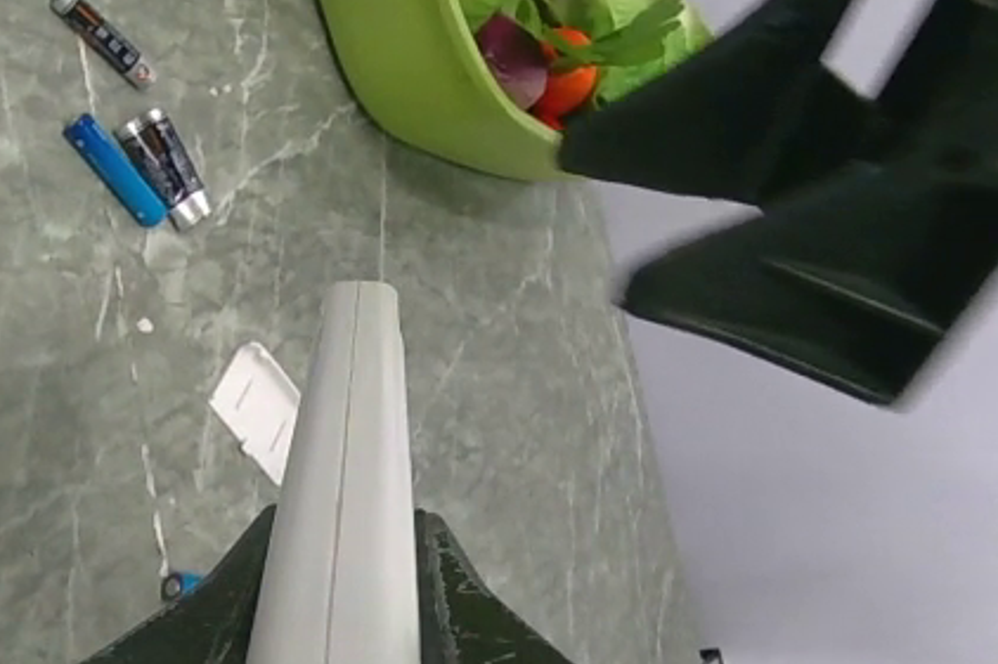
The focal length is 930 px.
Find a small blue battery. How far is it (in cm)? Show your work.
Location: (95, 142)
Opposite edges: (75, 122), (159, 221)
Size in the image = sqrt((159 - 75)**2 + (221 - 122)**2) = 130 px
Physical size ~ 4.2 cm
Distance = focal length * physical size / size in the image = 930 * 4.2 / 130 = 30.0 cm
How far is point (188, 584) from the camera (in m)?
0.308
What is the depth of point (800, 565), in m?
0.799
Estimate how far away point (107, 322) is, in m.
0.306
